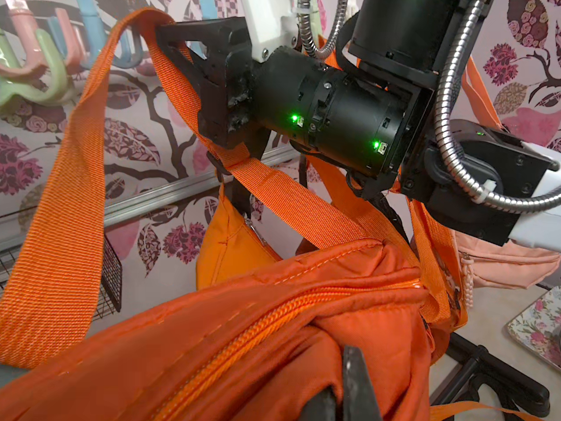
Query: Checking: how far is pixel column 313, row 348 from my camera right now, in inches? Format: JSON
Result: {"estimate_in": 3.7}
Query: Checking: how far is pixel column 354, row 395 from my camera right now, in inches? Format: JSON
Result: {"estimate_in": 2.9}
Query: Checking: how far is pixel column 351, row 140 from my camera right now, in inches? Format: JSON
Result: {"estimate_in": 7.0}
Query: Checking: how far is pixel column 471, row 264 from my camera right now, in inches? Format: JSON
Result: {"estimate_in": 14.6}
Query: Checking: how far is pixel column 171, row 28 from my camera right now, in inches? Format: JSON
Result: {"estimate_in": 9.4}
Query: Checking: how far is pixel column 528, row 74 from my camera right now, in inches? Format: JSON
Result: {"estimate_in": 23.0}
